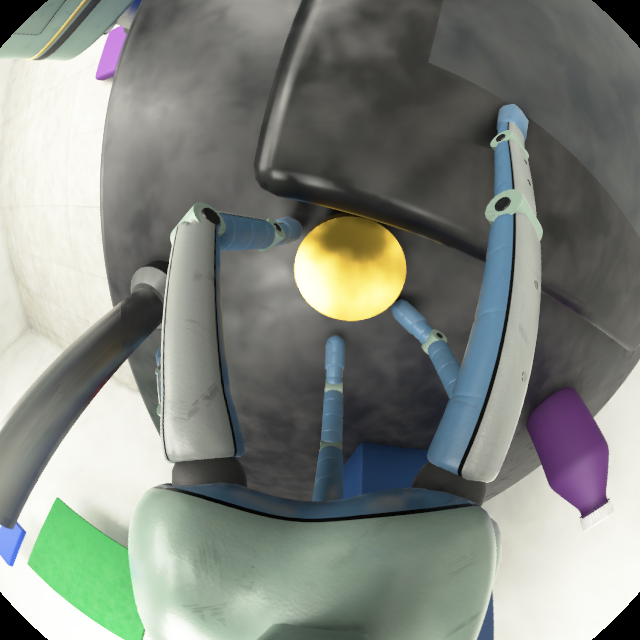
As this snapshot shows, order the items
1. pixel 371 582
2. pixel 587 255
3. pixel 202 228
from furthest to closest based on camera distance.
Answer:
1. pixel 587 255
2. pixel 202 228
3. pixel 371 582

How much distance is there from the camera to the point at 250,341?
216 millimetres

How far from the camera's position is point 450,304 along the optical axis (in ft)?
0.576

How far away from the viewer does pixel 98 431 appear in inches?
56.79

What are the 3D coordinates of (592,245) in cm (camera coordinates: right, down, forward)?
(19.1, -5.2, 9.7)

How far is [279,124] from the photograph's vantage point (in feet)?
0.320

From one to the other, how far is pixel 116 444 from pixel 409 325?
7.867ft

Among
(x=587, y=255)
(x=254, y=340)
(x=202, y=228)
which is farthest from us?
(x=254, y=340)

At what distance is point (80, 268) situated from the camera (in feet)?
4.158

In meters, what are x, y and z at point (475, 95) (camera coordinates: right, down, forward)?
(0.078, -0.113, 0.074)

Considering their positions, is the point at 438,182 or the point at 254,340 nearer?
the point at 438,182

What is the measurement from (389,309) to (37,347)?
3.893 m

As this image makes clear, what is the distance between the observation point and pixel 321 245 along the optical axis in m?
0.147

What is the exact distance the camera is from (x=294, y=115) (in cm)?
9.4

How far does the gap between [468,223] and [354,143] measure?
7.2cm

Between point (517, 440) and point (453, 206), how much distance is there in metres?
0.372

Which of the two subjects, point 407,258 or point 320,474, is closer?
point 320,474

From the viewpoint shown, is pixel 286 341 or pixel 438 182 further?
pixel 286 341

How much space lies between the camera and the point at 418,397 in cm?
23.1

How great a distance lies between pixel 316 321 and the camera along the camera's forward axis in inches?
7.75

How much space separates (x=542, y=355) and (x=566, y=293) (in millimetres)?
102

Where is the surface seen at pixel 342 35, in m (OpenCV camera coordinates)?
(0.011, -0.139, 0.066)

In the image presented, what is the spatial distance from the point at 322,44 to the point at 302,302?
170mm
